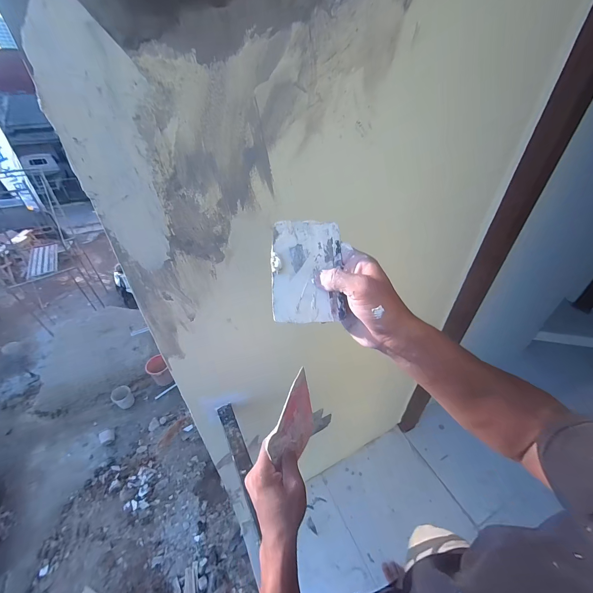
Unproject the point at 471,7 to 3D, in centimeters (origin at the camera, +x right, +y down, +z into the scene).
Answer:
(42.1, -69.5, 65.6)

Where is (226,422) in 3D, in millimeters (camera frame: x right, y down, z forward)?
(-163, 294, 638)

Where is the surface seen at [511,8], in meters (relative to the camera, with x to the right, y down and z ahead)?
(0.474, -0.636, 0.602)

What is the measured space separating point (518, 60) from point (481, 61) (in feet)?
0.29

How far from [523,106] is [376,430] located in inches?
56.72

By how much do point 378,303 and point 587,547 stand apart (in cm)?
21.3

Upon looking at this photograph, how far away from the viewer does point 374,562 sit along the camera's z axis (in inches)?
44.06

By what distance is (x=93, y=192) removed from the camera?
0.32 m

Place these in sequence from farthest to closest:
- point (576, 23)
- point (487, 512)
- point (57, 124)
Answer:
point (487, 512) → point (576, 23) → point (57, 124)

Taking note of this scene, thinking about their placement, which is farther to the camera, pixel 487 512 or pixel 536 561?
pixel 487 512

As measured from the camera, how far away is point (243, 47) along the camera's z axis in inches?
12.35

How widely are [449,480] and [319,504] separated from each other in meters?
0.65

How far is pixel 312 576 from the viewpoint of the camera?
109.4cm

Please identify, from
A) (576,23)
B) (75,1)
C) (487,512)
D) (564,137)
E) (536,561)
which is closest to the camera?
(536,561)

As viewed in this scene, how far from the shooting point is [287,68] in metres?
0.35

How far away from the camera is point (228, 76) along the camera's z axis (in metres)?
0.32

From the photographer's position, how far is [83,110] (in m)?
0.28

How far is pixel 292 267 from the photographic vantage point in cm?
30.7

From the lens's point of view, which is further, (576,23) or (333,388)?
(333,388)

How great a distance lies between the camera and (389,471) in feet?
4.52

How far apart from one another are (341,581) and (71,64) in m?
1.63

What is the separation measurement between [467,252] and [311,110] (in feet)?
2.38

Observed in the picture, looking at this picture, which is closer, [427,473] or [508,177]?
[508,177]
